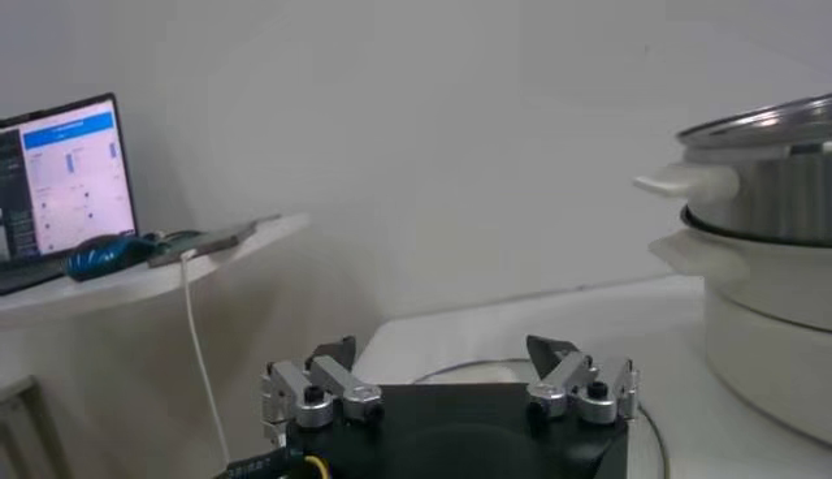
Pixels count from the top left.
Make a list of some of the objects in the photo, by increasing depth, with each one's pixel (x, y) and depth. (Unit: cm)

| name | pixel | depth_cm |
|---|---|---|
| white electric steamer pot | [757, 186] | 27.6 |
| blue computer mouse | [100, 255] | 41.7 |
| laptop | [64, 175] | 67.2 |

